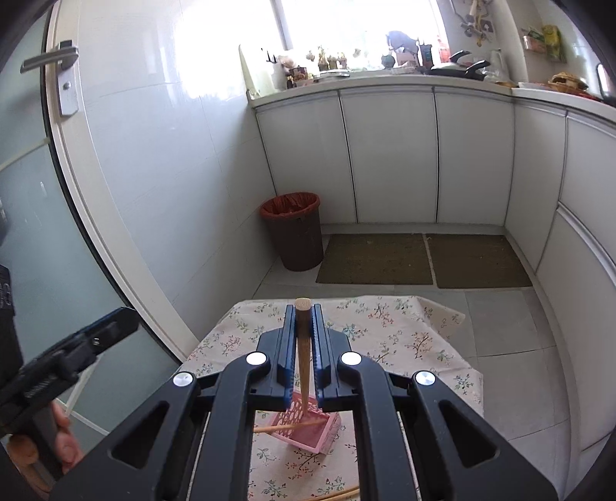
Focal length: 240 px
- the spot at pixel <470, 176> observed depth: 0.839 metres
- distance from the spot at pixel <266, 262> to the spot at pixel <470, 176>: 1.052 metres
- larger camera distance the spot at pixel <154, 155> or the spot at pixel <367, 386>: the spot at pixel <154, 155>
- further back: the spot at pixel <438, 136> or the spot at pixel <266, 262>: the spot at pixel <266, 262>
